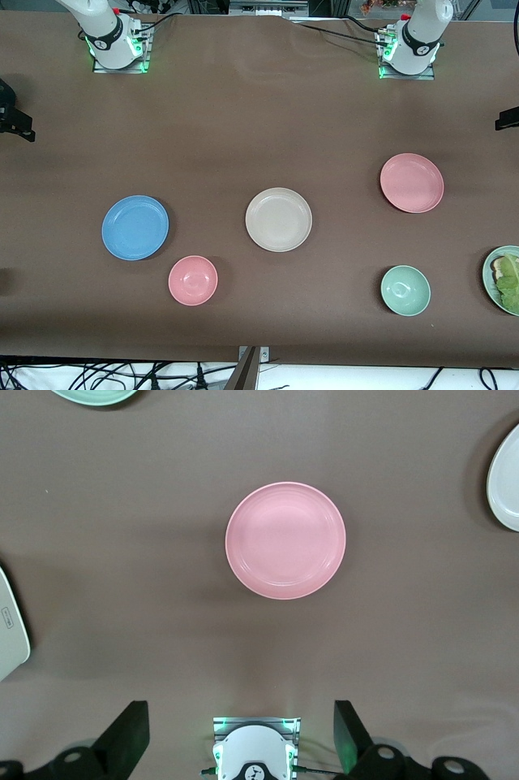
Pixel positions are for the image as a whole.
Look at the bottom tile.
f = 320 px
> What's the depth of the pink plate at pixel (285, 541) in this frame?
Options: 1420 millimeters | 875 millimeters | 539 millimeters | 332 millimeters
539 millimeters
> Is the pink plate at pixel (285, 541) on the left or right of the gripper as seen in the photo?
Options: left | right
right
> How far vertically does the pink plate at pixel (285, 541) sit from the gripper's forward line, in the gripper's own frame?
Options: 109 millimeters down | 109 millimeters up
109 millimeters up
